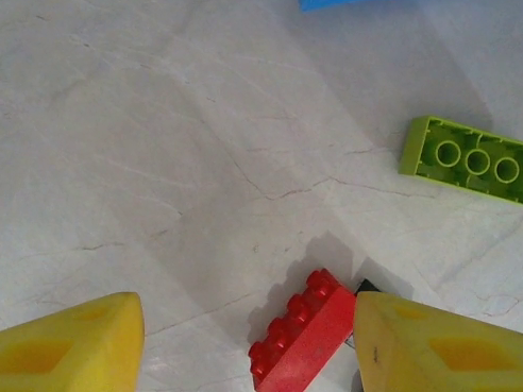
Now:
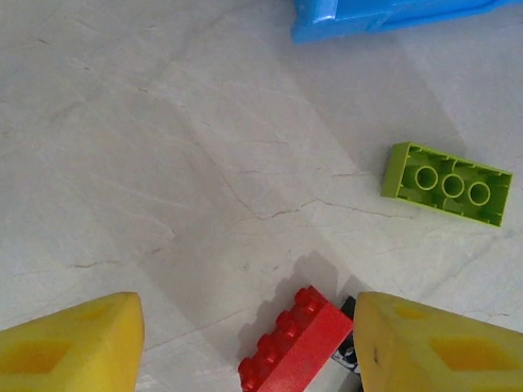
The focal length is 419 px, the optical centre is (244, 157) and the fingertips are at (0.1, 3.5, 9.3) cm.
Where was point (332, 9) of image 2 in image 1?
out of view
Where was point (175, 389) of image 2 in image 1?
[185, 372]
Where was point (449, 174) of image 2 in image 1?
[474, 150]
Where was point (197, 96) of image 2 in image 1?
[201, 71]
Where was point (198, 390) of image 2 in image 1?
[208, 373]
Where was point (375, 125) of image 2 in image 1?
[393, 98]
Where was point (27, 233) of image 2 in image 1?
[32, 215]
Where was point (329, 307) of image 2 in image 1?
[341, 291]
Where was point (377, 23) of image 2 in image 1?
out of view
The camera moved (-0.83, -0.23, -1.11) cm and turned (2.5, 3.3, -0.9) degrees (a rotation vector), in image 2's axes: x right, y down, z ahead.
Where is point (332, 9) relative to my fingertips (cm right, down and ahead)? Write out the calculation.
Same point in image 1: out of view, so can't triangulate
Estimated depth ~ 18.1 cm
Right of the camera = (x - centre x) * depth / focal length = (332 - 244) * 18.1 / 419 = 3.8 cm
Down from the camera = (y - centre y) * depth / focal length = (9 - 157) * 18.1 / 419 = -6.4 cm
Offset = (right, down, depth) - fingertips = (3.8, -6.4, 18.1) - (0.1, 3.5, 9.3) = (3.7, -9.9, 8.8) cm
Is that point where the fingertips would close? no
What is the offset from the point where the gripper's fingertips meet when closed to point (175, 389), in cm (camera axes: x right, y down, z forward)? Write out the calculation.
Same point in image 1: (185, 372)
Lens distortion: small
With the camera's turn undone = (185, 372) rotated by (-2.5, -3.3, 0.9) degrees = (155, 397)
Parallax in x = 155 - 175 = -20 px
Pixels from centre = 155 - 244 = -89 px
Depth = (focal length * move right - pixels from centre * move ahead) / parallax = (419 * (-0.83) - (-89) * (-1.11)) / (-20) = (-347.77 - 98.79) / (-20) = -446.56 / (-20) = 22.3 cm
Right of the camera = (x - centre x) * depth / focal length = (175 - 244) * 22.3 / 419 = -3.7 cm
Down from the camera = (y - centre y) * depth / focal length = (389 - 157) * 22.3 / 419 = 12.3 cm
Offset = (right, down, depth) - fingertips = (-3.7, 12.3, 22.3) - (0.1, 3.5, 9.3) = (-3.8, 8.8, 13.0) cm
Is that point where the fingertips would close? no
